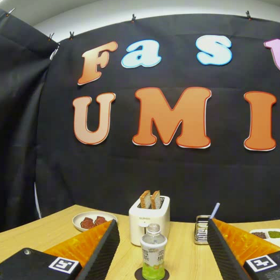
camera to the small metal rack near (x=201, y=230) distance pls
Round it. 19 inches from the camera.
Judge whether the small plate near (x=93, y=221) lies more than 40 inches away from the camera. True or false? false
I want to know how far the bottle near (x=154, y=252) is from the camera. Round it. Roughly 11 inches from the viewpoint.
